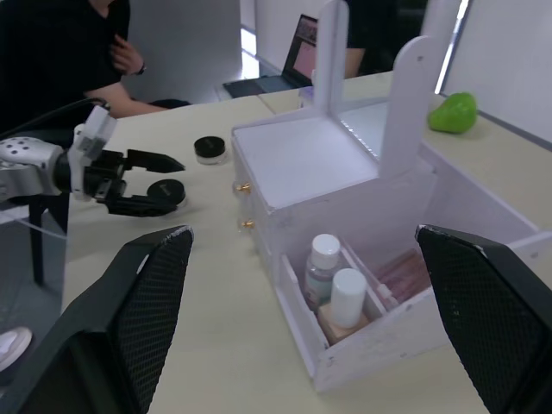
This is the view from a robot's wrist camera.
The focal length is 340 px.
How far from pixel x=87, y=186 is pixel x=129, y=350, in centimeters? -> The distance is about 37.7 cm.
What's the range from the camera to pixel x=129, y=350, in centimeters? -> I'd estimate 6.3 cm.
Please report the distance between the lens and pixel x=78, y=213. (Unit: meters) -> About 0.471 m.
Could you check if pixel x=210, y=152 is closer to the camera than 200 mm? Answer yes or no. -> No.
